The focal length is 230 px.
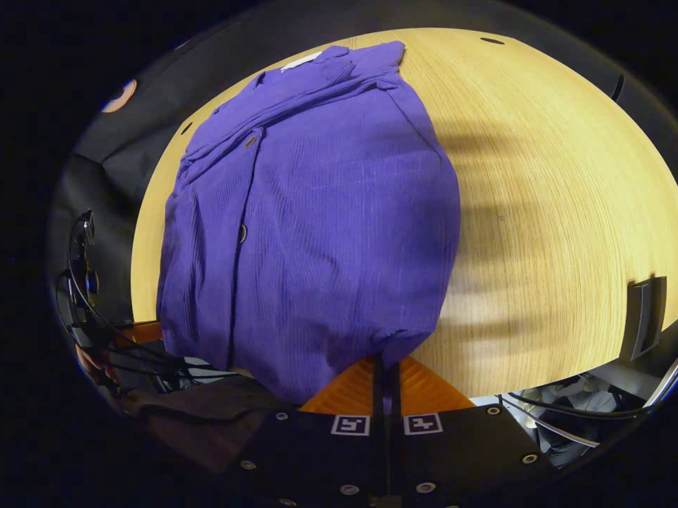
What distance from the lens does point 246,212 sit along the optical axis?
19.3 cm

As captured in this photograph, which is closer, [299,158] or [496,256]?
[496,256]

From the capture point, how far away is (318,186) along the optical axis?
0.171 meters

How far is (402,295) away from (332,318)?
0.049m

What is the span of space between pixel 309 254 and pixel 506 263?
13.2 centimetres

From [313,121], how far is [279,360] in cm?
24.9

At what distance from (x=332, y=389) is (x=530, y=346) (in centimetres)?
12.6

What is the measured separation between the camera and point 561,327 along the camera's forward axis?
0.285ft

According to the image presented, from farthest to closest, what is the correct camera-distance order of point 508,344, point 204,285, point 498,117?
point 204,285
point 498,117
point 508,344

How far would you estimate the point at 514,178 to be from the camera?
0.390ft

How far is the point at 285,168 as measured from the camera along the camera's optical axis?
0.189 m

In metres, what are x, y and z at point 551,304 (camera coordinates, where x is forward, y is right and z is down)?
(0.094, 0.135, 0.037)

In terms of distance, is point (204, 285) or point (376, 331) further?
point (204, 285)

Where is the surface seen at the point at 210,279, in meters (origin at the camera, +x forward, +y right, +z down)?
(0.195, -0.127, 0.026)

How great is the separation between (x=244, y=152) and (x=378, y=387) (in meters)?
0.270

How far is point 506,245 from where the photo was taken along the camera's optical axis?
11.5 centimetres

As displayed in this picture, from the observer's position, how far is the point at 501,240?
117mm

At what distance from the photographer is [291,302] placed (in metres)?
0.160

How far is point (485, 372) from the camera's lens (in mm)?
104

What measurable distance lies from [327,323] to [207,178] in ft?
0.793

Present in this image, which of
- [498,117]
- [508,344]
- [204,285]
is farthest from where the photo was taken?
[204,285]

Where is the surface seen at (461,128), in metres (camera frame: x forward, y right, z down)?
(0.142, 0.096, -0.123)

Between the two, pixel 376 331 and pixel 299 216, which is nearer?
pixel 376 331
